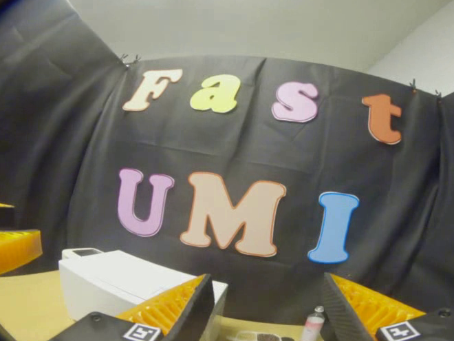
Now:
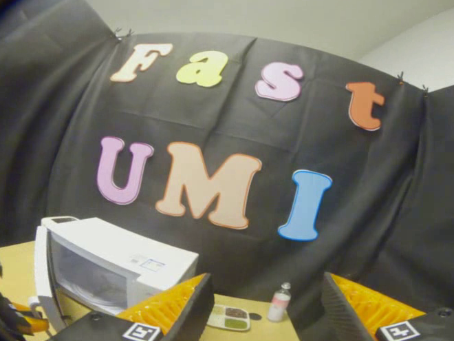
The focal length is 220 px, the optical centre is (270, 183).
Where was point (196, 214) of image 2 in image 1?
[222, 244]
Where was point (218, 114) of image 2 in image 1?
[237, 140]
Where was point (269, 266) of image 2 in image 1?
[301, 291]
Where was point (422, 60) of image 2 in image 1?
[430, 64]
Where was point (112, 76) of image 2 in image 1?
[124, 106]
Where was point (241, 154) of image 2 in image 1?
[264, 181]
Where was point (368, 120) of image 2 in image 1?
[388, 133]
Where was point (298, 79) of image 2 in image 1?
[313, 98]
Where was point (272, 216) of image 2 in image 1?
[301, 241]
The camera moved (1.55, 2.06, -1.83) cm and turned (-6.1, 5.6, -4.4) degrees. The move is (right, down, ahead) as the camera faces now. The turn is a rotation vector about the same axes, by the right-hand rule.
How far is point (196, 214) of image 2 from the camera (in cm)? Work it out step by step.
In image 1: (222, 244)
Lens distortion: too large to triangulate
Depth by eye ≈ 81.3 cm
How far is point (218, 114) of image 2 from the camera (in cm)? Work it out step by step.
In image 1: (237, 140)
Lens distortion: too large to triangulate
Depth by eye ≈ 83.1 cm
